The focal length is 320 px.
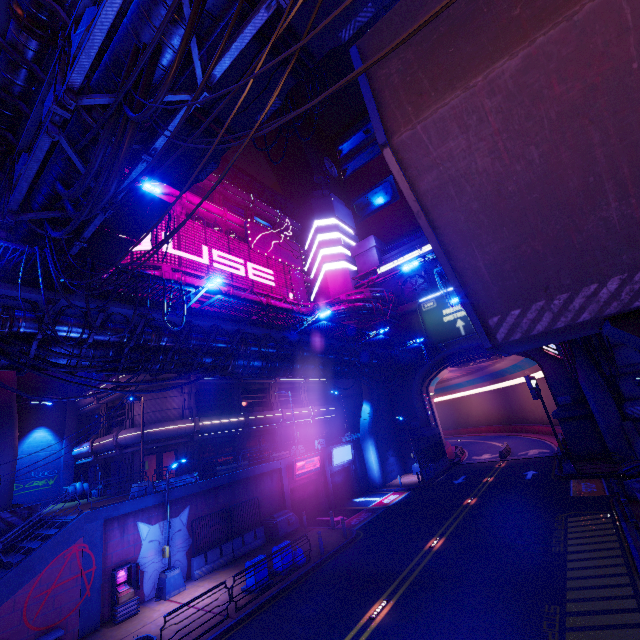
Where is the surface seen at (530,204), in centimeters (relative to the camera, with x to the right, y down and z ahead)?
(365, -200, 555)

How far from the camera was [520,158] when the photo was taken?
524cm

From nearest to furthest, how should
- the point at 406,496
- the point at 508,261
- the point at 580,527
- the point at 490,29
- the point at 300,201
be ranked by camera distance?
the point at 490,29 → the point at 508,261 → the point at 580,527 → the point at 406,496 → the point at 300,201

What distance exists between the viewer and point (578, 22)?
4.25m

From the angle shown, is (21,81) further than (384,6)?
Yes

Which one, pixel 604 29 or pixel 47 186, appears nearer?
pixel 604 29

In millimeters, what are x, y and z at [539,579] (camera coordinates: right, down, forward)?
(8006, 9465, 11672)

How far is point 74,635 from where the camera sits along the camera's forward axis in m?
13.3

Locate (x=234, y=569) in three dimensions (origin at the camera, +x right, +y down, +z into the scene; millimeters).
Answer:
(-4692, 13693, 17562)

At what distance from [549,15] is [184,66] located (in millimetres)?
6811

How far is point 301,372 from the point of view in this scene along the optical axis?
23.3 meters

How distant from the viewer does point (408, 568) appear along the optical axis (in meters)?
14.4

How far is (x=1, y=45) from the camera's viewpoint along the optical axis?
8.73 meters

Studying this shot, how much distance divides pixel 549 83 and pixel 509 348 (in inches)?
228

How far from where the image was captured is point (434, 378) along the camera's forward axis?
40.8 metres

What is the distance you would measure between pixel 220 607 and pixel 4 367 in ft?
42.2

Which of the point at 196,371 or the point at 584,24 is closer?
the point at 584,24

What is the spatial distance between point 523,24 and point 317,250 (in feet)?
142

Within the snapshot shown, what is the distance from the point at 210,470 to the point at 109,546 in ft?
38.1

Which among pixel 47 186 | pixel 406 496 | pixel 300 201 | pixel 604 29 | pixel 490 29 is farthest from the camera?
pixel 300 201

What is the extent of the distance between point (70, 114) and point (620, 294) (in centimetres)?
1198

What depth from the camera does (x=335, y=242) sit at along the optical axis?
156ft

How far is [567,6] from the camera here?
14.0 feet
